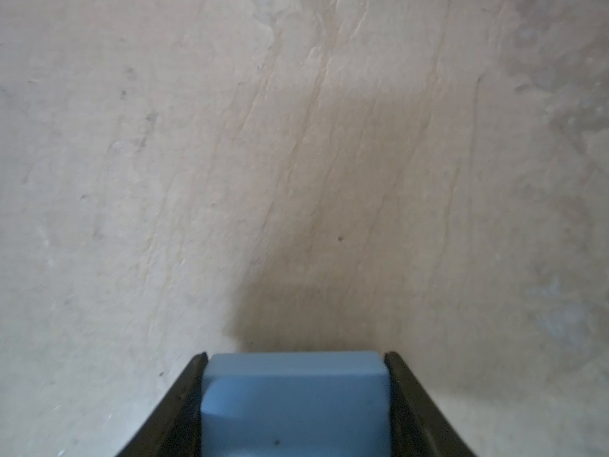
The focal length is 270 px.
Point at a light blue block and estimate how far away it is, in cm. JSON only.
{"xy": [286, 404], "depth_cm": 7.9}
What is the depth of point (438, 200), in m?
0.108
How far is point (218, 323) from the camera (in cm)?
11.3
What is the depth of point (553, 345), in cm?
10.2
